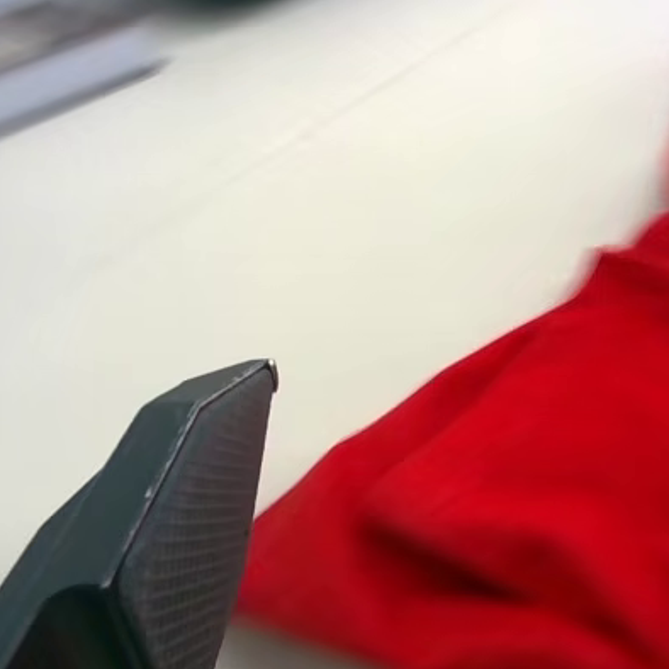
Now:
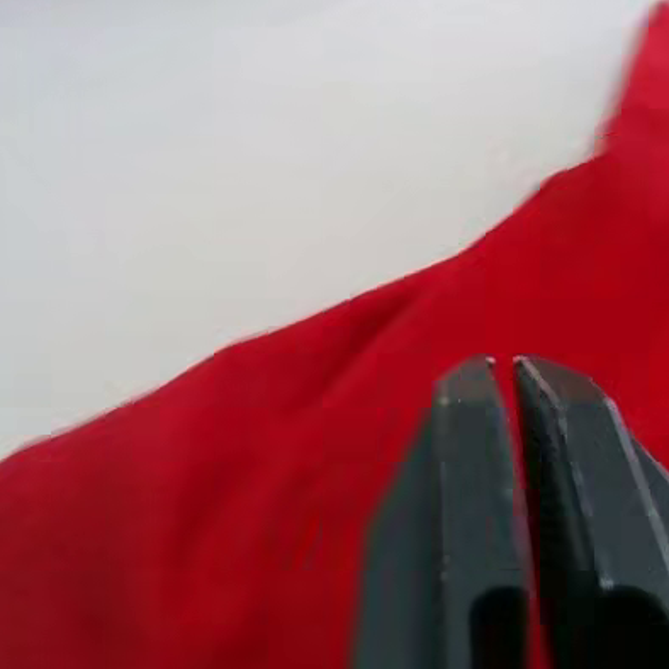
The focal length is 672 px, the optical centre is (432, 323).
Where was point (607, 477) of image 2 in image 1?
on the gripper
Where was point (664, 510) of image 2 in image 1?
on the gripper
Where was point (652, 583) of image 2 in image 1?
on the gripper
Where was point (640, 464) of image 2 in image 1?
on the gripper
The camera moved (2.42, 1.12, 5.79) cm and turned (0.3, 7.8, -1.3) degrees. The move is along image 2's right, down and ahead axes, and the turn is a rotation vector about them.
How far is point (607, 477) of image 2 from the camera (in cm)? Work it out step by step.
Same point in image 1: it moves with the camera, so can't triangulate
Depth by eye ≈ 6.7 cm
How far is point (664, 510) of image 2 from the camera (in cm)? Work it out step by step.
Same point in image 1: it moves with the camera, so can't triangulate
Depth by eye ≈ 6.5 cm
